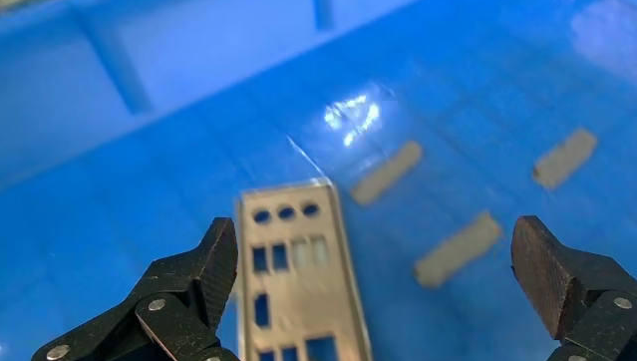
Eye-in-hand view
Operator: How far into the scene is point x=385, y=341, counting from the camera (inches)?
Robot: 6.3 in
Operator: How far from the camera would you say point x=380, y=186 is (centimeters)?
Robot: 20.8 cm
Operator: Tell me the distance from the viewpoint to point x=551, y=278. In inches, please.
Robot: 4.9 in
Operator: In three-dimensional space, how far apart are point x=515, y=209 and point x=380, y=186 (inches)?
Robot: 2.5 in
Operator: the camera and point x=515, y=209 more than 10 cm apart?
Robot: yes
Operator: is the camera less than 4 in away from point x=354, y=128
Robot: no
